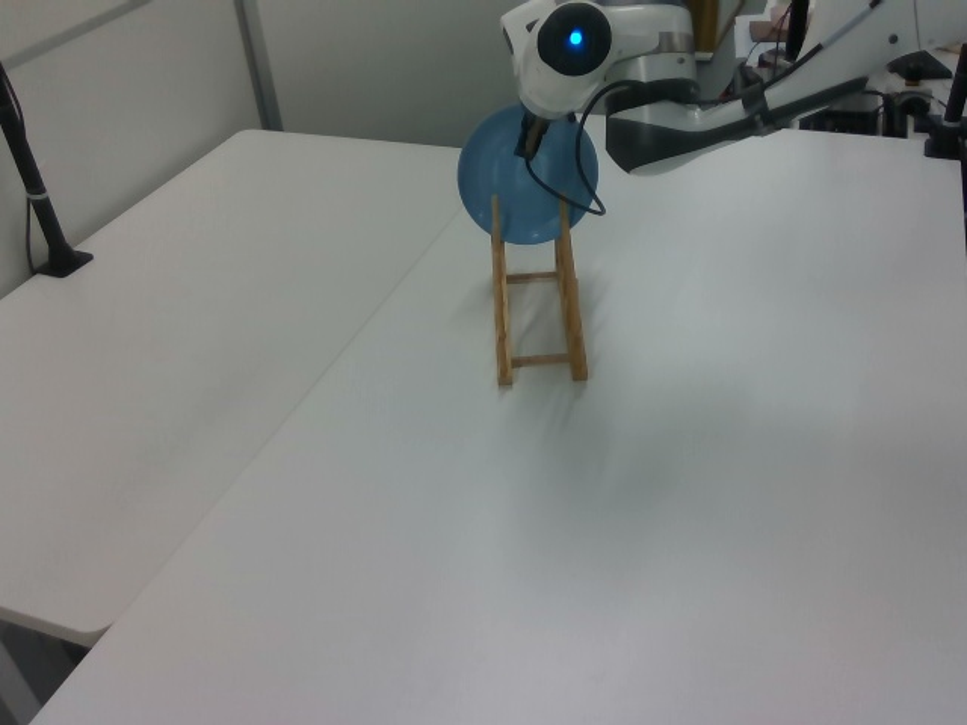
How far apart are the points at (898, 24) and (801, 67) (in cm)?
8.8
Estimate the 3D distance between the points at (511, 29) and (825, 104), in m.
0.358
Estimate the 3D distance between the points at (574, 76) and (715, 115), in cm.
14.8
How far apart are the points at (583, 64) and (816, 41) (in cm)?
21.8
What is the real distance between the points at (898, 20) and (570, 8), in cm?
29.9
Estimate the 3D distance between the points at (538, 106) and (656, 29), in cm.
16.4
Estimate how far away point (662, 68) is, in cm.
93.6
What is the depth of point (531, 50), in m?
0.935
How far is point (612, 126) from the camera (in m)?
0.974
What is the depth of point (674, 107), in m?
0.939
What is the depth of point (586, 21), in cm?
89.7
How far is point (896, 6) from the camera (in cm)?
82.1
